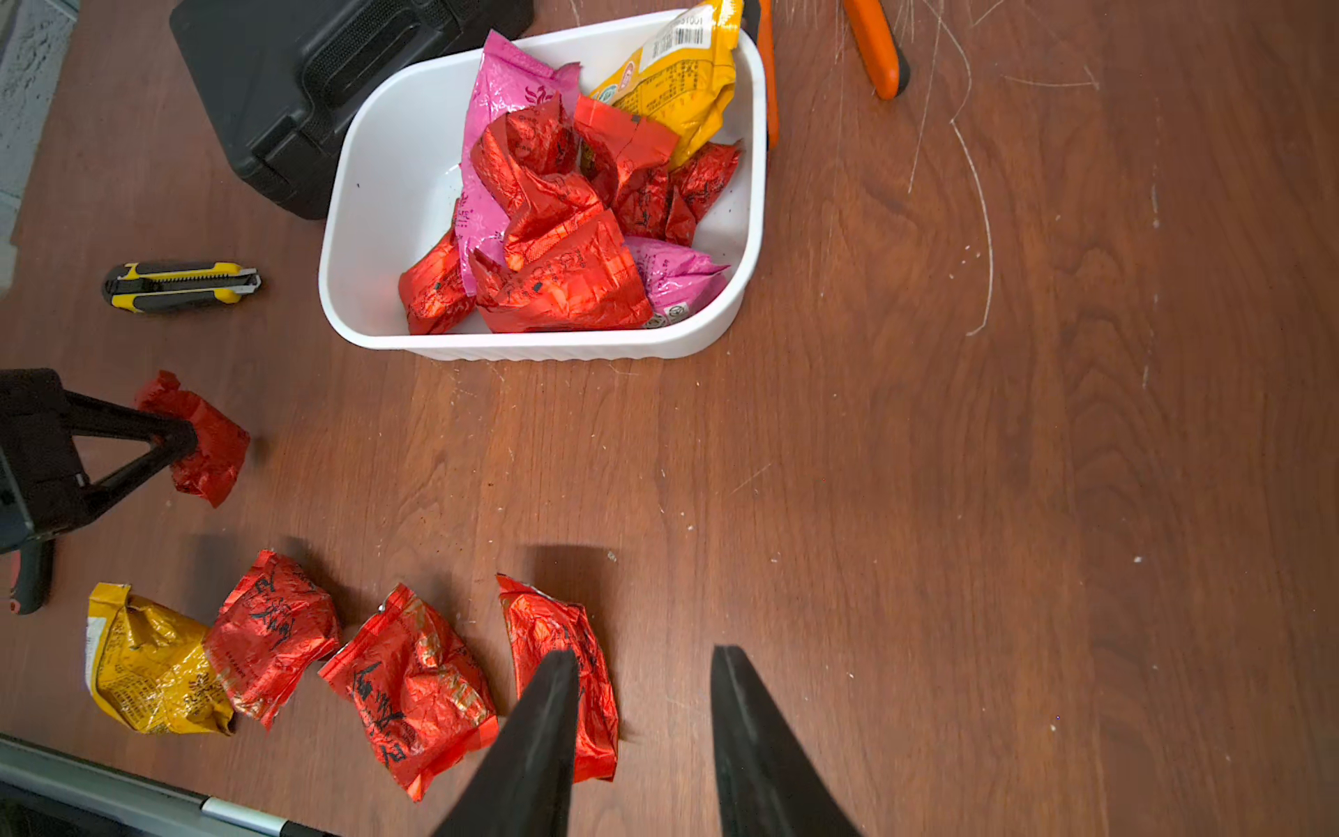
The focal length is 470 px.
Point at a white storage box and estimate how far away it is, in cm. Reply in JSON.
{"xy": [397, 181], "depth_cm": 31.3}
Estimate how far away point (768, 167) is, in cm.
27.4
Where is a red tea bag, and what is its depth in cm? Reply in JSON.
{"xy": [276, 629], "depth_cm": 27.1}
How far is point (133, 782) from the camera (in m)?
0.31
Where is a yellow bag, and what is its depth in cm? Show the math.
Pixel: (150, 675)
Edge pixels: (158, 732), (160, 606)
Span in pixels = √((160 − 158)² + (732 − 606)²) = 126 px
Physical span ≈ 7.2 cm
Distance = focal length × physical span / span in pixels = 470 × 7.2 / 126 = 26.9 cm
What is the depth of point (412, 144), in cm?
31.1
